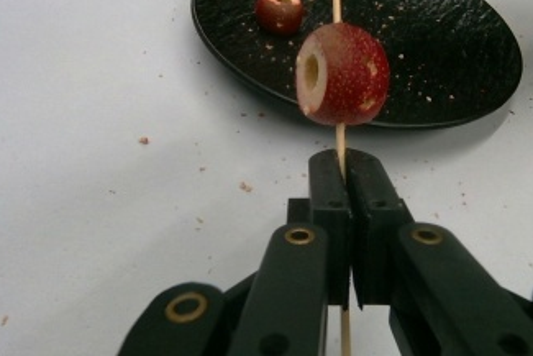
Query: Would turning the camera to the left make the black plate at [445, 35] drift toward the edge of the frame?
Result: yes
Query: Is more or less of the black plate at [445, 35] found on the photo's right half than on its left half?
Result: more
